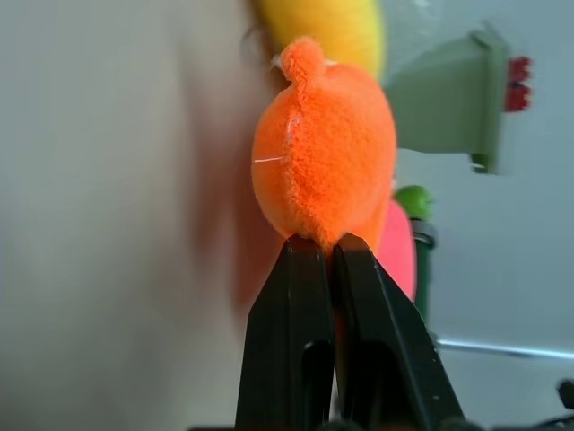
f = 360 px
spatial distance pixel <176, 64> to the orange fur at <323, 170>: 6.5 centimetres
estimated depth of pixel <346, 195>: 9.1 centimetres
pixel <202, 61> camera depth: 12.8 centimetres
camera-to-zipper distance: No zipper in view
